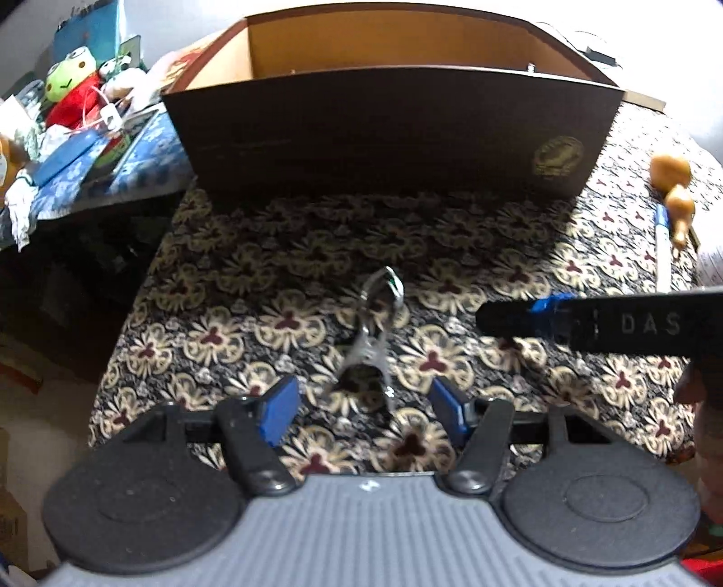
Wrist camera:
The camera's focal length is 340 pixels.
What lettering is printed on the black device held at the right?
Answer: The letters DAS
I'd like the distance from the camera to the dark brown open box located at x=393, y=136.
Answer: 0.19 m
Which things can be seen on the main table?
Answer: There is a large open box, a shiny looped metal object, a rounded orange-brown item and a pen-like item.
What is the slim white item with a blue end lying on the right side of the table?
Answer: It looks like a pen or marker.
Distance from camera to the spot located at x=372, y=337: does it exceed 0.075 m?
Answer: yes
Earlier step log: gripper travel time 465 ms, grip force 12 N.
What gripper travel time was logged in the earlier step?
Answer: 465 ms
